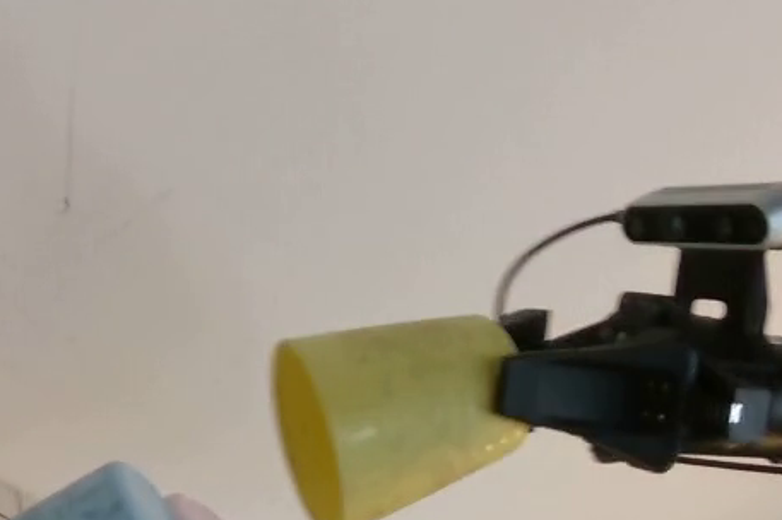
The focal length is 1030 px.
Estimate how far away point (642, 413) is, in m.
0.374
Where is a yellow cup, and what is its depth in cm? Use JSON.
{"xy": [385, 414], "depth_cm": 37.2}
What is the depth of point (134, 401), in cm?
80.2
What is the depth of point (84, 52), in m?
0.601
